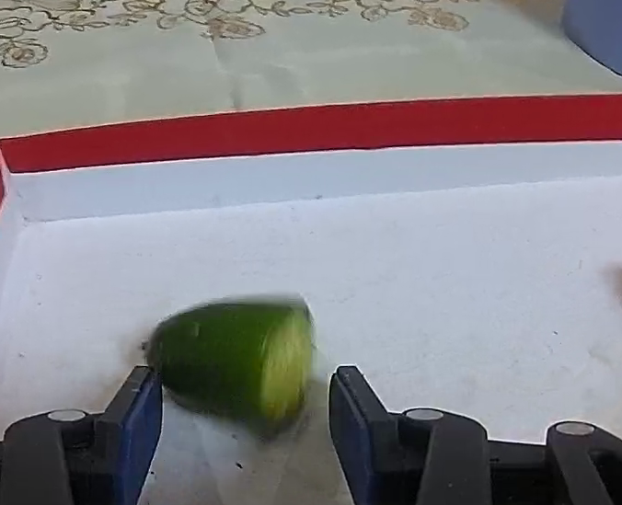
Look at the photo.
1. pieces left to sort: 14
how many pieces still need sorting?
there are 14 pieces left to sort.
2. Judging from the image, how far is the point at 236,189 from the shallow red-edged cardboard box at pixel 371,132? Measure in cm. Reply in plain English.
That's roughly 5.1 cm.
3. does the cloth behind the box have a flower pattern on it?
yes, it does
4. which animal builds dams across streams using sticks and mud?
beavers build dams out of sticks and mud.
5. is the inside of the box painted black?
no, the inside of the box is white.
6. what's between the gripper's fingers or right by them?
a cut piece of green vegetable
